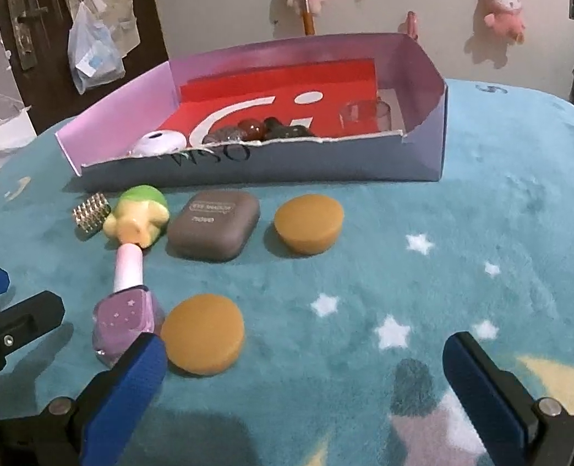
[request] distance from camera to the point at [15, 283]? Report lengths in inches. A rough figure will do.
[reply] About 8 inches
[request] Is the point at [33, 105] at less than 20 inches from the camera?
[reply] Nope
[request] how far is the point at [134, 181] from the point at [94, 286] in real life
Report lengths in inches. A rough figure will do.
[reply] About 4 inches
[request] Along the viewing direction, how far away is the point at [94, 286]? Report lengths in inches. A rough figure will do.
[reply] About 7 inches
